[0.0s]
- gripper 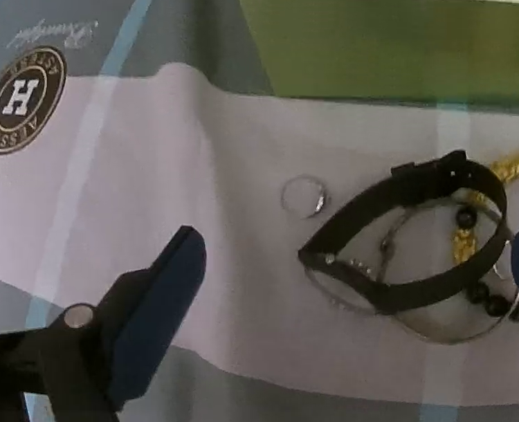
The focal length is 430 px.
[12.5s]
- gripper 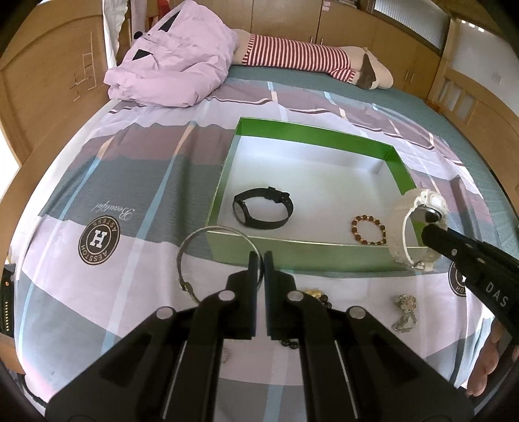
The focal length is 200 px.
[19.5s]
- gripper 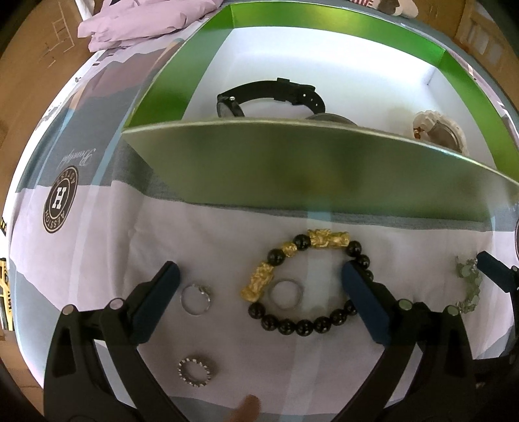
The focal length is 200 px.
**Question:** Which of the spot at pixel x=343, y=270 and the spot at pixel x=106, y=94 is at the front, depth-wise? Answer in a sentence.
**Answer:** It looks like the spot at pixel x=343, y=270 is nearer.

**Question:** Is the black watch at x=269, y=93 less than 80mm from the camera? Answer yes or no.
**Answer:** no

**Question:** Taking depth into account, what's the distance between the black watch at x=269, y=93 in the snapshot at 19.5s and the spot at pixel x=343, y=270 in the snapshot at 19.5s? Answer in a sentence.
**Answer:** The distance is about 142mm.

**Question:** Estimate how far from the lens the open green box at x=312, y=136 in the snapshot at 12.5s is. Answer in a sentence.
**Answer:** The open green box at x=312, y=136 in the snapshot at 12.5s sits about 306mm away.

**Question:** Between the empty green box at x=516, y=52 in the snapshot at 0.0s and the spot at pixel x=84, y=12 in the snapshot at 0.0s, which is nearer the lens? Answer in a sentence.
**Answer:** The empty green box at x=516, y=52 in the snapshot at 0.0s is nearer the lens.

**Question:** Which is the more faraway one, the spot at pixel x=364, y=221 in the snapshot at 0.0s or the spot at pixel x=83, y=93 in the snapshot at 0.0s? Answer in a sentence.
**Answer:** That would be the spot at pixel x=83, y=93 in the snapshot at 0.0s.

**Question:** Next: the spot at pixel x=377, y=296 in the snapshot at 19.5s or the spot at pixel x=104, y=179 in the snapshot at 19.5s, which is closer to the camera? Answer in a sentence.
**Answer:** The spot at pixel x=377, y=296 in the snapshot at 19.5s is closer.

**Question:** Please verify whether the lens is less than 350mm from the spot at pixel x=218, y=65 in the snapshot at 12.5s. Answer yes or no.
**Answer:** no

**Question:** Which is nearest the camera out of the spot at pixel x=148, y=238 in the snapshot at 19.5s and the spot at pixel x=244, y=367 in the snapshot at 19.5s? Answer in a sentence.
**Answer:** The spot at pixel x=244, y=367 in the snapshot at 19.5s is nearer the lens.

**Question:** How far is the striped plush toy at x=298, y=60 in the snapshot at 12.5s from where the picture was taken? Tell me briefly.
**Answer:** Roughly 757mm from the viewpoint.

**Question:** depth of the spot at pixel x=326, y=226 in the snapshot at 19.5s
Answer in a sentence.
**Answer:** That's 115mm.

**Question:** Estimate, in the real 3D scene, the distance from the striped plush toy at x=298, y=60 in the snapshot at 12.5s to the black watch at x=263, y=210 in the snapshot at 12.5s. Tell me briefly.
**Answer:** Close to 871mm.

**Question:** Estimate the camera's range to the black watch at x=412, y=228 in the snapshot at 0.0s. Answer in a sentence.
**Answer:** Its depth is about 171mm.

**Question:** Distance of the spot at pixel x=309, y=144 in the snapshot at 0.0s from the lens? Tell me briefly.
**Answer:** Depth: 195mm.

